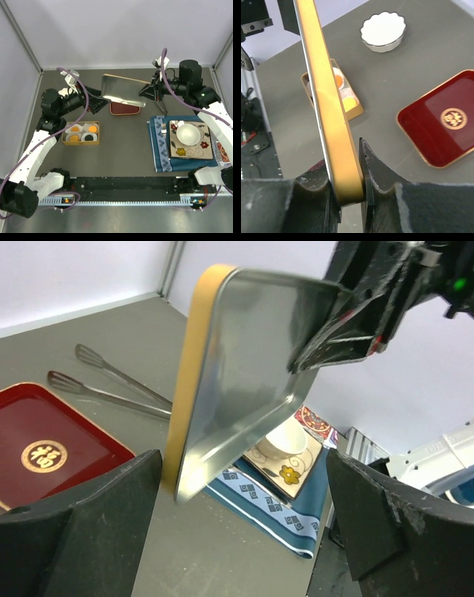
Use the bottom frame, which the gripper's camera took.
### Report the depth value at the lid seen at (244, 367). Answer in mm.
172 millimetres.

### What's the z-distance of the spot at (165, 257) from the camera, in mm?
829 millimetres.

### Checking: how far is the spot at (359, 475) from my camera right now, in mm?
105 millimetres.

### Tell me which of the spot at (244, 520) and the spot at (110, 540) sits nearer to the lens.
The spot at (110, 540).

